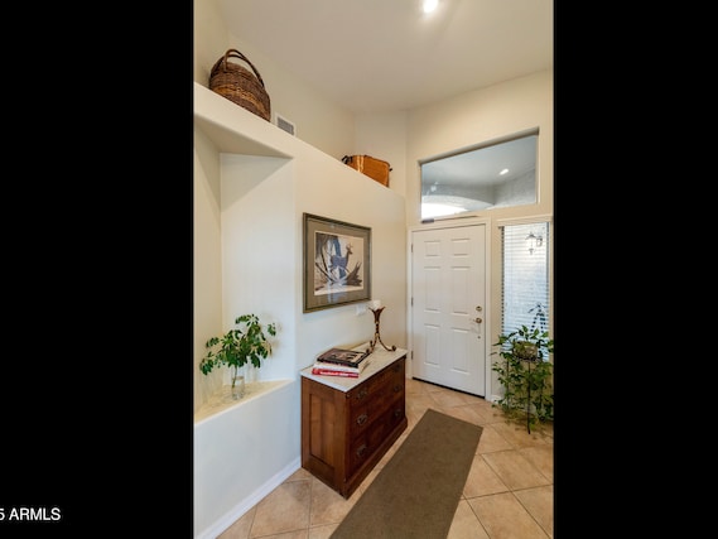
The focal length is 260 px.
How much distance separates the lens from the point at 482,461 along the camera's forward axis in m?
1.76

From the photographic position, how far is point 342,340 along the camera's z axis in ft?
7.00

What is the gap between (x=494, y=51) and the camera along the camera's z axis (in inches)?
83.4

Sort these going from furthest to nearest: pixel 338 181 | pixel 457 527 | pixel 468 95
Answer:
pixel 468 95 → pixel 338 181 → pixel 457 527

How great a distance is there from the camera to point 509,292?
239 cm

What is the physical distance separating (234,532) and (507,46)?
3732 millimetres

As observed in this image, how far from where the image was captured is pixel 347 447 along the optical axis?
153 centimetres

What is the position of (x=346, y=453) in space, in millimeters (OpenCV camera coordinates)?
(-71, 1074, 1526)

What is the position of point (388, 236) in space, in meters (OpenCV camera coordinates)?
(0.30, -0.34, 2.67)

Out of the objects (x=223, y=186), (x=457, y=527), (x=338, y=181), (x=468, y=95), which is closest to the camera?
(x=457, y=527)

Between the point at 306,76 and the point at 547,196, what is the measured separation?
2437 mm

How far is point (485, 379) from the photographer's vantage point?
2.50m

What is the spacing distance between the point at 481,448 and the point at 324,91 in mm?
3439

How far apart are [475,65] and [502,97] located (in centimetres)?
41

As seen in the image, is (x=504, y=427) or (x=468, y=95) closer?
(x=504, y=427)

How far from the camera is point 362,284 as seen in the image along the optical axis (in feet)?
7.59

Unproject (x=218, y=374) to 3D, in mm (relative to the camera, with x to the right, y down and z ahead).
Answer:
(-864, 649, 1666)

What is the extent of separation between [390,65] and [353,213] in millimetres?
1372

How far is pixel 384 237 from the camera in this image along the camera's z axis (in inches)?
103

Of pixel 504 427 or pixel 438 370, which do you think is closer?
pixel 504 427

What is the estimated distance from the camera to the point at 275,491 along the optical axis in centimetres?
157

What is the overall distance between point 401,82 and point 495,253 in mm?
1876

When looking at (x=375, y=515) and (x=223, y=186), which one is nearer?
(x=375, y=515)
